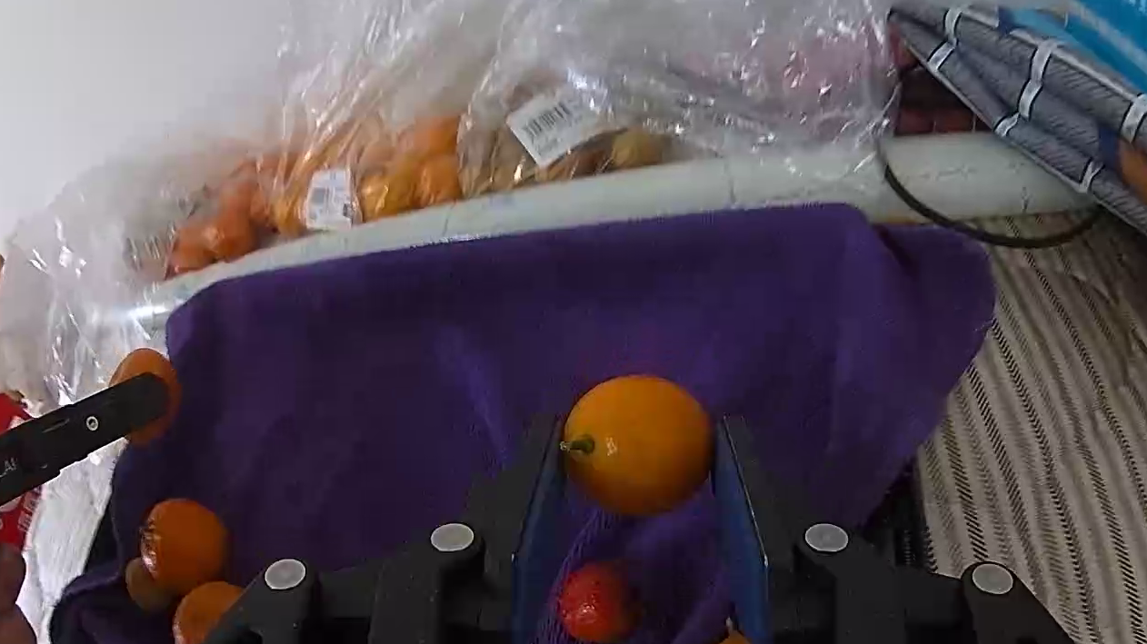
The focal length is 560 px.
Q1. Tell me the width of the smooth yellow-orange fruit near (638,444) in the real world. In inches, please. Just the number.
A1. 1.2

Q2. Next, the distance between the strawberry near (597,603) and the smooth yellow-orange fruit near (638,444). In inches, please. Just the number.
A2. 1.9

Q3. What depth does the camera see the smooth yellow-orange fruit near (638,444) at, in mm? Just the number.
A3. 105

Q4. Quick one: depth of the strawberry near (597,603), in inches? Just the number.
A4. 4.7

